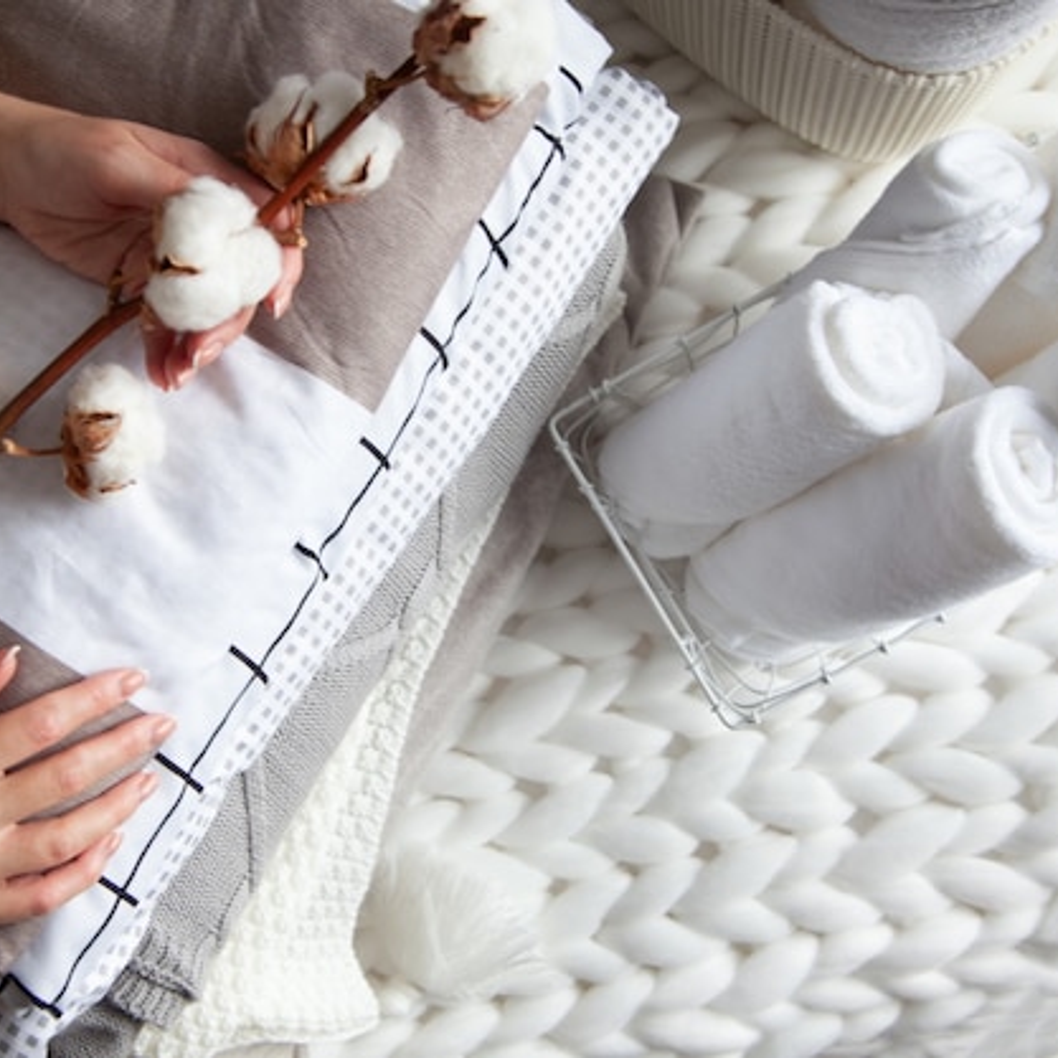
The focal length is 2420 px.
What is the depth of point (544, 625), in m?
1.114
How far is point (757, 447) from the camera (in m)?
0.952
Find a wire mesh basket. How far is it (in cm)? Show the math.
Location: (666, 579)
Edges: (625, 371), (762, 711)
Size in pixels = sqrt((762 - 625)^2 + (711 - 371)^2) = 367 px
Actual size: about 16.5 cm
Distance = focal length * actual size / size in pixels = 2420 * 16.5 / 367 = 108.8 cm
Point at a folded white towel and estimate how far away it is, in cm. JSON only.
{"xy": [899, 534], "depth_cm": 92.9}
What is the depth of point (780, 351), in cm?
93.5
